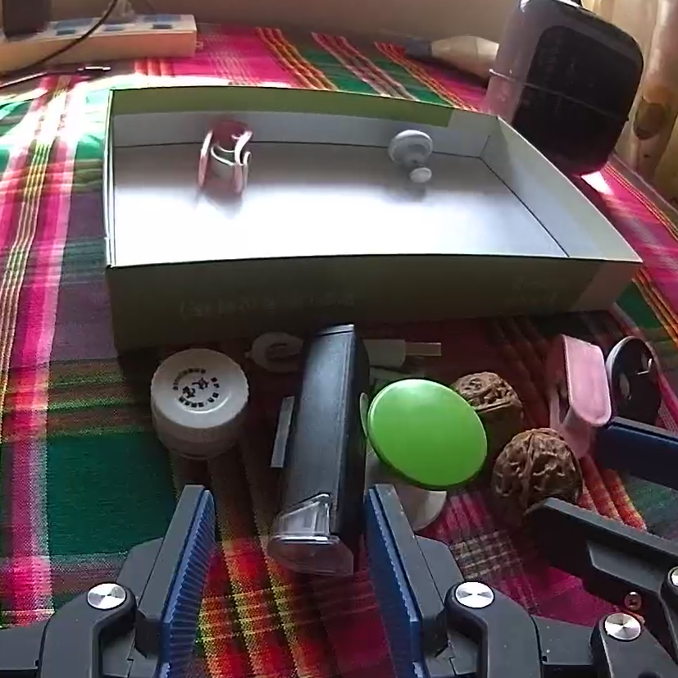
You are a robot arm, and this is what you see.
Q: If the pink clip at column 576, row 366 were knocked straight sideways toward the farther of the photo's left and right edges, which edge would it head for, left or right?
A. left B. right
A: A. left
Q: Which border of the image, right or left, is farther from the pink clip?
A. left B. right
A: A. left
